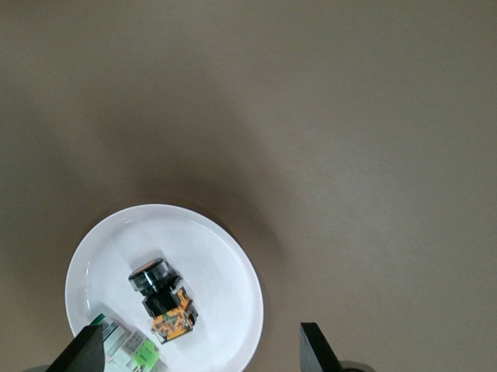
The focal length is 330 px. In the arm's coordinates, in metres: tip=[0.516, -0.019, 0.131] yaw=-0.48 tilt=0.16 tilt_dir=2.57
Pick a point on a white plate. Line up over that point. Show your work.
White plate: pixel (221, 266)
Going straight down, the gripper lands at: (233, 260)
Error right in the picture ≈ -0.011 m
Error up in the picture ≈ -0.006 m
Picture right, in the arm's axes = (cos(yaw), sin(yaw)) = (cos(-0.48), sin(-0.48)) = (0.887, -0.462)
Picture up, in the arm's axes = (-sin(yaw), cos(yaw)) = (0.462, 0.887)
Move = error right × picture right + error up × picture up = -0.011 × (0.887, -0.462) + (-0.006) × (0.462, 0.887) = (-0.013, 0.000) m
New position = tip + move = (0.516, -0.019) + (-0.013, 0.000) = (0.503, -0.019) m
Length of the move = √((-0.013)² + 0.000²) = 0.013 m
Already lined up (within 0.02 m)? 0.013 < 0.02, so yes
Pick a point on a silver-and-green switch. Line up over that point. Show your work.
Silver-and-green switch: pixel (131, 358)
Going straight down, the gripper lands at: (233, 260)
Error right in the picture ≈ -0.090 m
Error up in the picture ≈ -0.085 m
Picture right, in the arm's axes = (cos(yaw), sin(yaw)) = (cos(-0.48), sin(-0.48)) = (0.887, -0.462)
Picture up, in the arm's axes = (-sin(yaw), cos(yaw)) = (0.462, 0.887)
Move = error right × picture right + error up × picture up = -0.090 × (0.887, -0.462) + (-0.085) × (0.462, 0.887) = (-0.119, -0.034) m
New position = tip + move = (0.516, -0.019) + (-0.119, -0.034) = (0.397, -0.053) m
Length of the move = √((-0.119)² + (-0.034)²) = 0.124 m
Already lined up (within 0.02 m)? 0.124 ≥ 0.02, so no
